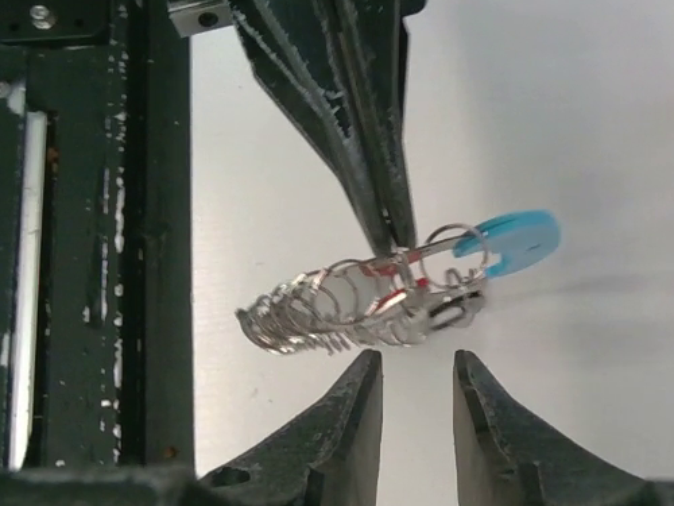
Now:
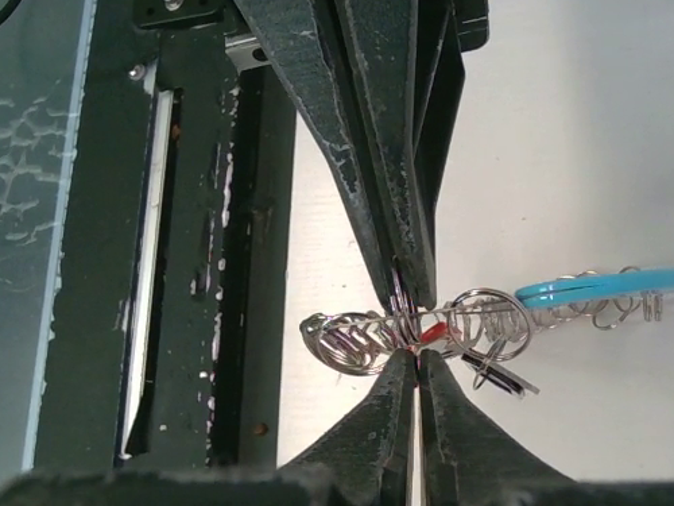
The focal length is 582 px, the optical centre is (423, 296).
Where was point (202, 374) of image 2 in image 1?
[105, 403]
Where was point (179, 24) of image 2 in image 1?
[51, 44]
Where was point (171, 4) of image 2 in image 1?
[41, 23]
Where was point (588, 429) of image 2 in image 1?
hidden
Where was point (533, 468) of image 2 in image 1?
on the gripper
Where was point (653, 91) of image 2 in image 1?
[513, 135]
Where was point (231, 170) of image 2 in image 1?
[122, 195]
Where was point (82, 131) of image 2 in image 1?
out of view
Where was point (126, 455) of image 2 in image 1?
hidden
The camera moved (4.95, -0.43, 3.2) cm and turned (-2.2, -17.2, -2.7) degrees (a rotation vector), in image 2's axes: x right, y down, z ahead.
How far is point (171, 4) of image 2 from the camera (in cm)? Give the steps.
Match in image 1: (41, 23)
Lens distortion: small
Without the rotation = (41, 23) rotated by (2.2, 17.2, 2.7) degrees = (262, 21)
Parallax in x = 262 - 171 = 91 px
Pixels from centre = 262 - 423 = -161 px
Depth = (focal length * move right - pixels from centre * move ahead) / parallax = (582 * 4.95 - (-161) * 3.2) / 91 = (2880.9 - (-515.2)) / 91 = 3396.1 / 91 = 37.3 cm
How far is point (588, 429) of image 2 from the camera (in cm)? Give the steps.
Match in image 1: hidden, so can't triangulate
Estimated depth ≈ 28.0 cm
